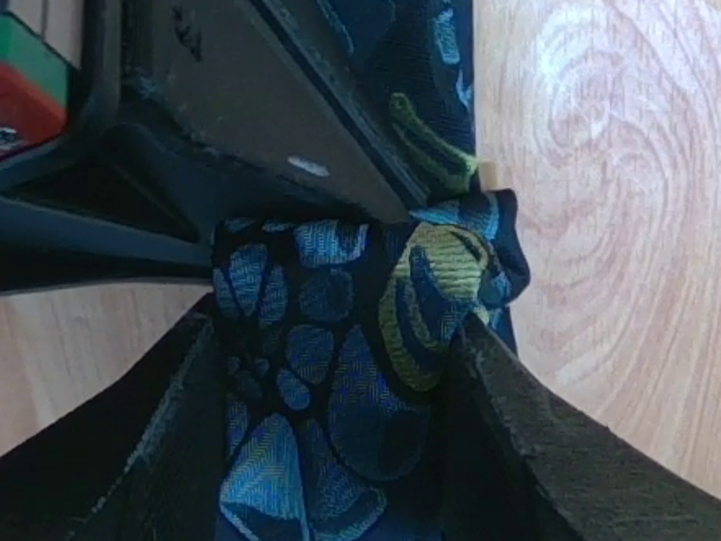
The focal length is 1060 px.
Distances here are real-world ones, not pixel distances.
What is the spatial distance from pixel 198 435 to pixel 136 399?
0.045ft

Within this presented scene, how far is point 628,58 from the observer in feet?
0.521

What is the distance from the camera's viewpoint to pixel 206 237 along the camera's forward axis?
0.463 feet

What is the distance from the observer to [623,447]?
9.8 centimetres

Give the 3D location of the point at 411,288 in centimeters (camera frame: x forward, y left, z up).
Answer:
(13.8, -0.6, -0.2)

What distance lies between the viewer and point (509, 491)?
0.093m

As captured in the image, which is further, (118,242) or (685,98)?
(685,98)

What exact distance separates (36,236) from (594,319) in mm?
93

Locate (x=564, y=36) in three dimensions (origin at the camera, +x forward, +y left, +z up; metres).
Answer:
(0.157, -0.030, 0.035)

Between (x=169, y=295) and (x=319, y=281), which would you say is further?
(x=169, y=295)

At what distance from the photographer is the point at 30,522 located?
77 mm

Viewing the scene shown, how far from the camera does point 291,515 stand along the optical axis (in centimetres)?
14.6

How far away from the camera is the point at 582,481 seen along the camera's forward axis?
0.088 meters

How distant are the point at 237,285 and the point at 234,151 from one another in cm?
4.2

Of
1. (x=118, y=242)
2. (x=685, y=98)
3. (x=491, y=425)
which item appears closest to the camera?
(x=491, y=425)

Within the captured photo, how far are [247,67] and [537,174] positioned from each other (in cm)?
7.2

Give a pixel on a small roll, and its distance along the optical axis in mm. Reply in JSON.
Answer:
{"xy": [353, 393], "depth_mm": 140}

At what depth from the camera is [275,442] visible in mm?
143
